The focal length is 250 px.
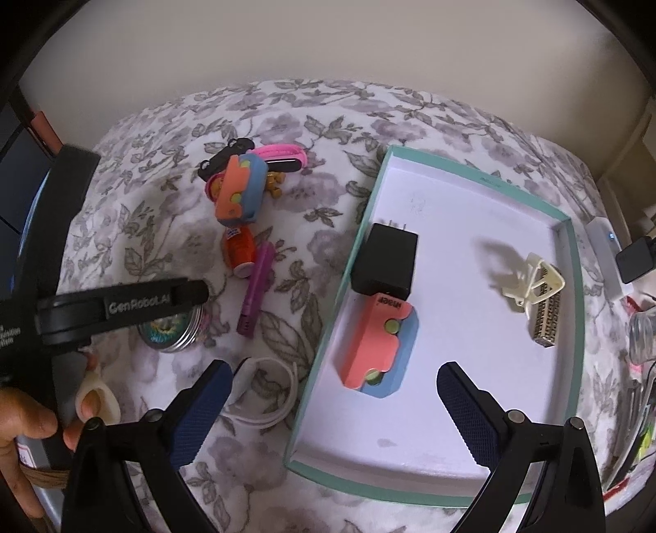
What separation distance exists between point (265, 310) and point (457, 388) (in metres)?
0.156

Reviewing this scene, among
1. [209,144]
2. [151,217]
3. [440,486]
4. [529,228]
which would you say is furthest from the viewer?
[209,144]

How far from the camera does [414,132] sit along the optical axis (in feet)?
0.877

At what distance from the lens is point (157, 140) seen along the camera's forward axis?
32.7cm

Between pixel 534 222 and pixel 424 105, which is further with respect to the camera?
pixel 424 105

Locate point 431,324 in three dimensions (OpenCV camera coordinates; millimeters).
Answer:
(77, 27, 185)

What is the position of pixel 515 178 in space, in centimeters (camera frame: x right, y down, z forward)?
(23.7, -14.4, 23.9)

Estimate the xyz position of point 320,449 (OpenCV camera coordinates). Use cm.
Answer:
(-0.9, 11.7, 15.7)

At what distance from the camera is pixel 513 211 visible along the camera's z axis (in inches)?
8.58

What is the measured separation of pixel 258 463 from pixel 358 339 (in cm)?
12.7

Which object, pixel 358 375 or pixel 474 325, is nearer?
pixel 358 375

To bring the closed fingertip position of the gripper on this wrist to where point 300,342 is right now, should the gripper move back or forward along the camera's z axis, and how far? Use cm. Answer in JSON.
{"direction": "forward", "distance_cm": 6.1}

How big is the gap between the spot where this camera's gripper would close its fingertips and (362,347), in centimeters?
3.8

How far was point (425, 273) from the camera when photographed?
0.654ft

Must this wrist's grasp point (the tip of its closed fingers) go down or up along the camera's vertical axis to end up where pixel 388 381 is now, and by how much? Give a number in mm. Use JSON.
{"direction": "down", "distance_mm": 24}

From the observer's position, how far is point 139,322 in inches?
3.55

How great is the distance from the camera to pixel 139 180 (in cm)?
28.5

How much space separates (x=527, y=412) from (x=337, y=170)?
0.301 meters

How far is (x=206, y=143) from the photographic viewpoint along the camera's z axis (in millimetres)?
293

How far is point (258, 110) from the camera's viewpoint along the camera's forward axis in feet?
1.026

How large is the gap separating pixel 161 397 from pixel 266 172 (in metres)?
0.226

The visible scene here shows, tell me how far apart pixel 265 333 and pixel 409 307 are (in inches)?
4.40

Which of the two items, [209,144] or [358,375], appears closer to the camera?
[358,375]

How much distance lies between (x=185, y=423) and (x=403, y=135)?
0.339 m

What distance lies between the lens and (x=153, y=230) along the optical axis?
9.55 inches

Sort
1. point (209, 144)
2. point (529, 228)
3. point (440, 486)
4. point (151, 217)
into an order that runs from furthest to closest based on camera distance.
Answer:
point (209, 144) → point (151, 217) → point (529, 228) → point (440, 486)

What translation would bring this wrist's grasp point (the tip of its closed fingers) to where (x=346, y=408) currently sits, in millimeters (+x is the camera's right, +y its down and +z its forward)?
(9, 50, 38)
